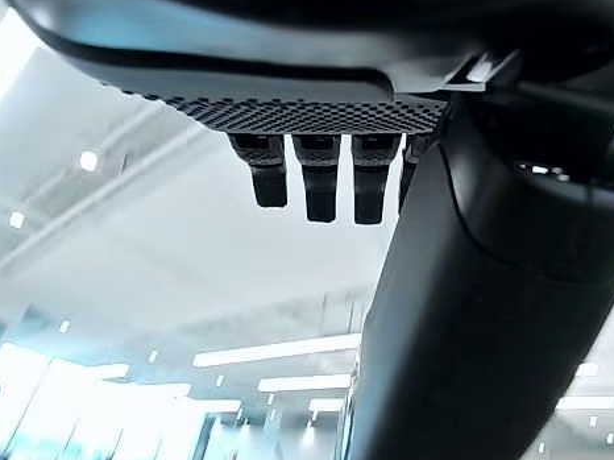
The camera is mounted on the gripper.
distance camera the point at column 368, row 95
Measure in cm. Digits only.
6.3
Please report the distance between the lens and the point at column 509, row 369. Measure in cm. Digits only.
6.5
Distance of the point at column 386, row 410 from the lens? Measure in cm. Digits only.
7.7
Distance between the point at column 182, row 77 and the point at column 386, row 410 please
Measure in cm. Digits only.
6.9
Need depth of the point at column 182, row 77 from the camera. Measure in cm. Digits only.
6.2
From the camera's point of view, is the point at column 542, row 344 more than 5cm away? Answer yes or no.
yes
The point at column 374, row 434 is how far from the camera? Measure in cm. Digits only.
8.1
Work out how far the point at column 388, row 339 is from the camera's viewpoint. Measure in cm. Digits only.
7.5
